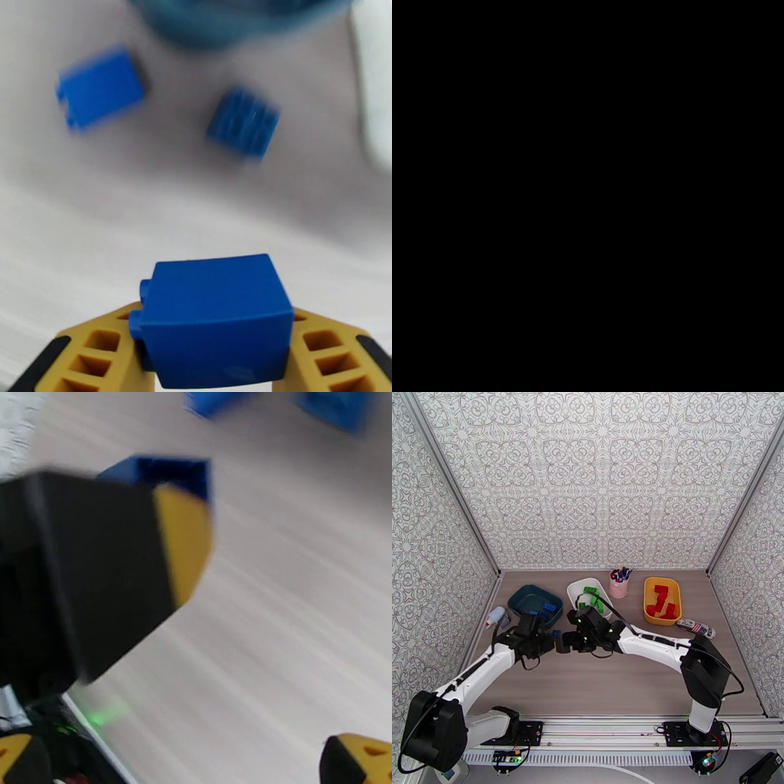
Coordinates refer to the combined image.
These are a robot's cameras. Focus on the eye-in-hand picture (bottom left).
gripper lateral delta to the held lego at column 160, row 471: left 14 millimeters
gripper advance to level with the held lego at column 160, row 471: 87 millimeters
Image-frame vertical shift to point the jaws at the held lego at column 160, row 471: up
